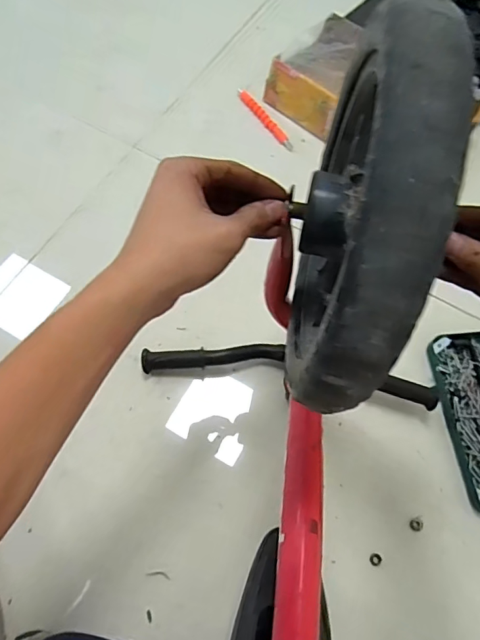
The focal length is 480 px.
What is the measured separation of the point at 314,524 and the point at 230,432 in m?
0.626

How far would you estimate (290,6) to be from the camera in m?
1.030

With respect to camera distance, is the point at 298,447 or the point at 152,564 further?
the point at 152,564

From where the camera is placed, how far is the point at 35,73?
94.1 centimetres

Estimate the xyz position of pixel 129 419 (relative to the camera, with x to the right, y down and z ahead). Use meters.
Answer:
(-0.154, 0.139, 0.664)

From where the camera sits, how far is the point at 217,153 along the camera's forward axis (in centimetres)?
83.4

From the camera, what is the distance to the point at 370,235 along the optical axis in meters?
0.213

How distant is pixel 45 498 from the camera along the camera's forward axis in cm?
61.5

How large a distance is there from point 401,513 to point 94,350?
1.711ft

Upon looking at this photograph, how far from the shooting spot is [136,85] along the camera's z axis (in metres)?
1.004

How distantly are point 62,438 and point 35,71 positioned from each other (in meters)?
0.920

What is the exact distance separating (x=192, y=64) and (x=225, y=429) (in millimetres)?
797

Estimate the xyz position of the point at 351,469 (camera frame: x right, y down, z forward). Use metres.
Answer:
(0.152, 0.205, 0.650)

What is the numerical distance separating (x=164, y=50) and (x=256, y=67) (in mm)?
237

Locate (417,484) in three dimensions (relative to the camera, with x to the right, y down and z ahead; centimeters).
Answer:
(24.0, 22.2, 64.1)

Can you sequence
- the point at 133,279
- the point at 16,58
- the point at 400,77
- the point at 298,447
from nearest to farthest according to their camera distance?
the point at 400,77 → the point at 133,279 → the point at 298,447 → the point at 16,58

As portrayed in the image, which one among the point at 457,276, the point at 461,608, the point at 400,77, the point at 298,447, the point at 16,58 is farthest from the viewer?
the point at 16,58

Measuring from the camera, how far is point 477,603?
59.5 cm

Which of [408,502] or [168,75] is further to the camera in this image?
[168,75]

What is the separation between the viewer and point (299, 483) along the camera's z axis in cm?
42.9

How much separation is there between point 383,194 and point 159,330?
53.5 centimetres

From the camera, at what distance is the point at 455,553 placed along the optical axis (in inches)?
24.21
